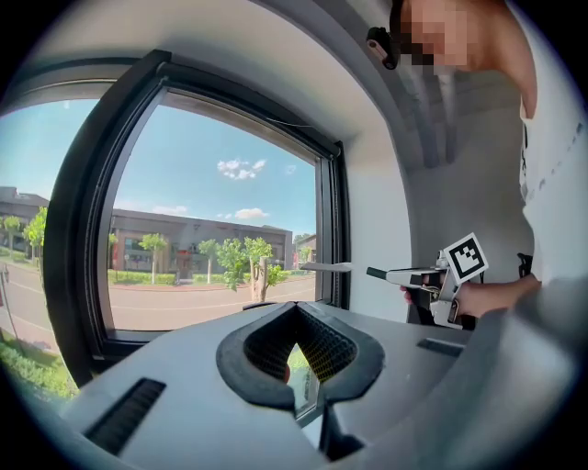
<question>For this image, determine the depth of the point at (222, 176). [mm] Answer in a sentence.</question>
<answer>The point at (222, 176) sits 418 mm from the camera.</answer>
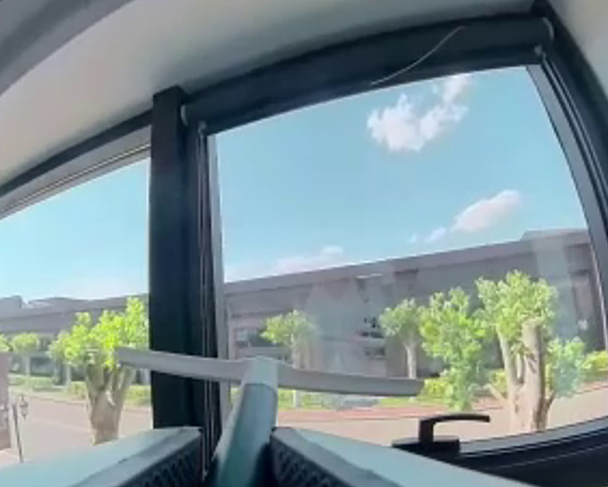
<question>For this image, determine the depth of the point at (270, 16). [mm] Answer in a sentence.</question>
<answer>The point at (270, 16) sits 606 mm from the camera.</answer>
